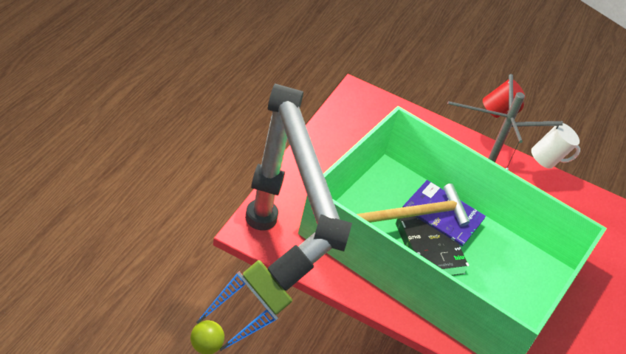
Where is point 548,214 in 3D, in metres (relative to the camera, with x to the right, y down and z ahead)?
(0.581, 0.094, 2.120)

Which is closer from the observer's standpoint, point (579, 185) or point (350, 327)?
point (579, 185)

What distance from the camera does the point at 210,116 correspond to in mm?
3305

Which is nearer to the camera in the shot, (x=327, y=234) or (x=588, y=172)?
(x=327, y=234)

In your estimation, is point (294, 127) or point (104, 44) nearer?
point (294, 127)

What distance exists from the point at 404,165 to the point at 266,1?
1800mm

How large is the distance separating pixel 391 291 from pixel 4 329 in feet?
4.033

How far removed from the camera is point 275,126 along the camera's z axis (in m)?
1.913

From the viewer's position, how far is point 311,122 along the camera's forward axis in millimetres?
2390

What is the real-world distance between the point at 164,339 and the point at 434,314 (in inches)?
38.72

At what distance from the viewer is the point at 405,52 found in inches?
149.14

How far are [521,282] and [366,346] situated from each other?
73.5 centimetres

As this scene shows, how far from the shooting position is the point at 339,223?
1.701 metres

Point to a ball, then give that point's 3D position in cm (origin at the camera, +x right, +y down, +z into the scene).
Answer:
(207,337), at (-20.6, 31.2, 166.4)

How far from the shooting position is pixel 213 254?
2.847 metres

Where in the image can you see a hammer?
(423,209)

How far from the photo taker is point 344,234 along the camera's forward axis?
5.542 feet

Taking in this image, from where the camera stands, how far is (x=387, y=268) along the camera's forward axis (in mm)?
1969

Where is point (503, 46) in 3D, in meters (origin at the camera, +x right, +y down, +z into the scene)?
(0.873, -0.599, 3.940)
